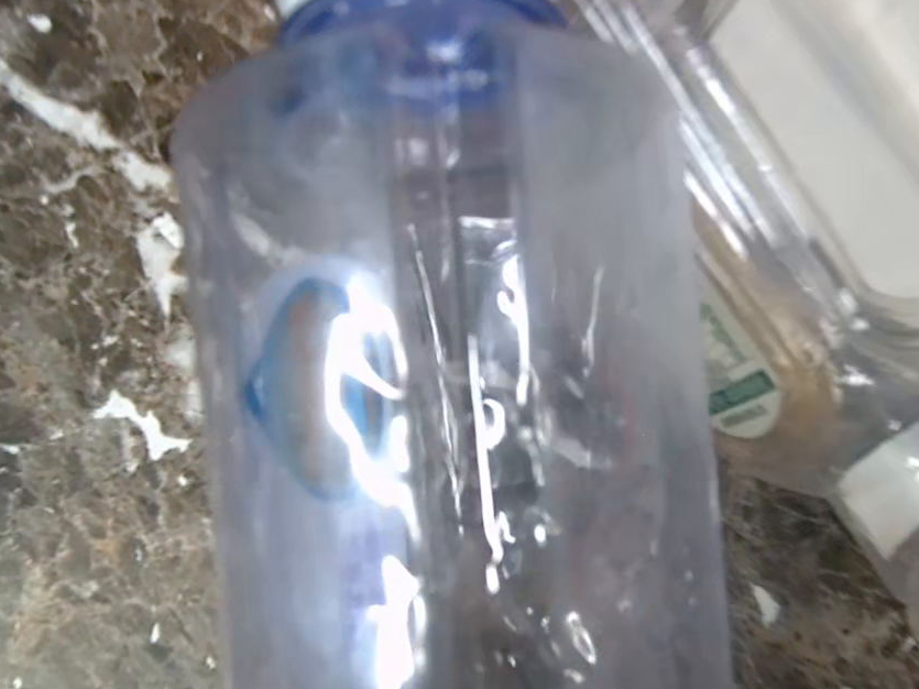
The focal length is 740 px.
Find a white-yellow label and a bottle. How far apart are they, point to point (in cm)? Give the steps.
White-yellow label: pixel (740, 373), depth ≈ 13.9 cm
Bottle: pixel (857, 323), depth ≈ 13.1 cm
Difference in the image plane ≈ 2.0 cm
Depth difference = 13.9 − 13.1 = 0.8 cm
Straight-line distance = √(difference in the image plane² + depth difference²) = √(2.0² + 0.8²) = 2.2 cm
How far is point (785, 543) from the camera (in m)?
0.177
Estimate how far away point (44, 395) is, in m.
0.154
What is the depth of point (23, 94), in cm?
16.8
